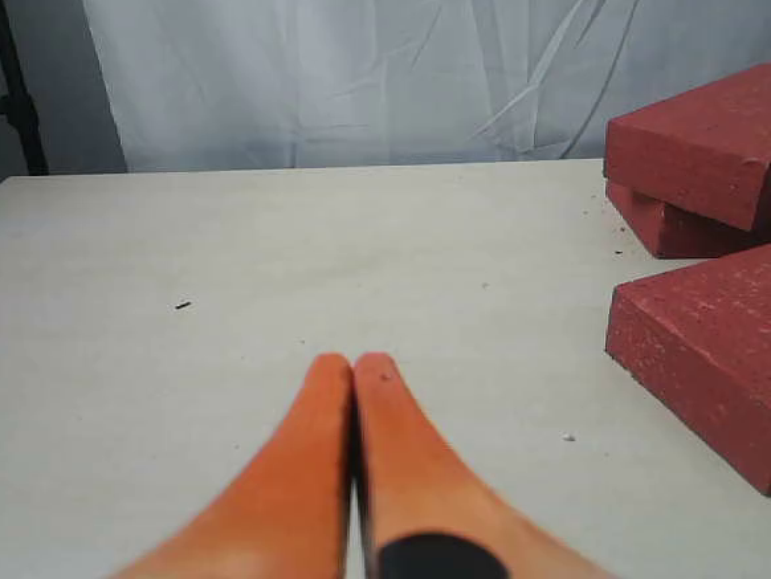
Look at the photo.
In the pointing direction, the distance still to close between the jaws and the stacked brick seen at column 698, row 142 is 34.2 cm.
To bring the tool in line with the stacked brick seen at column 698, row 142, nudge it right.
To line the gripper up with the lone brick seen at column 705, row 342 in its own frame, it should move 18.7 cm to the right and 10.4 cm down.
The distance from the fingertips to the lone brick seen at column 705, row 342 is 29.5 cm.
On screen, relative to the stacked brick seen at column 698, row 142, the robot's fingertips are lower.
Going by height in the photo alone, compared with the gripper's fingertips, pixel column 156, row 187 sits higher.
